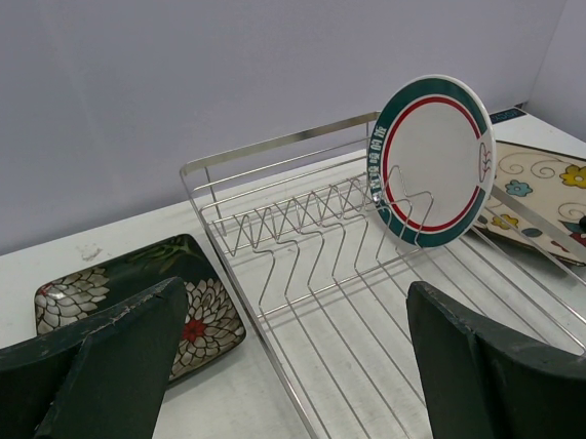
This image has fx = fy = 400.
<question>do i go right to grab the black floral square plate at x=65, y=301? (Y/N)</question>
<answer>N</answer>
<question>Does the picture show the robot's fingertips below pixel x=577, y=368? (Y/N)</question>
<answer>N</answer>
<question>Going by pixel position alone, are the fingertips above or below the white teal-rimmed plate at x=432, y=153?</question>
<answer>below</answer>
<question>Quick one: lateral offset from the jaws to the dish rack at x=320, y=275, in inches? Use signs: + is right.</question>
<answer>0.7</answer>
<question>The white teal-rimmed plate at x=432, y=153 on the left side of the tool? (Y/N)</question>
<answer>N</answer>
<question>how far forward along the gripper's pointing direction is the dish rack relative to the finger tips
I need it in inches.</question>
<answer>8.2</answer>
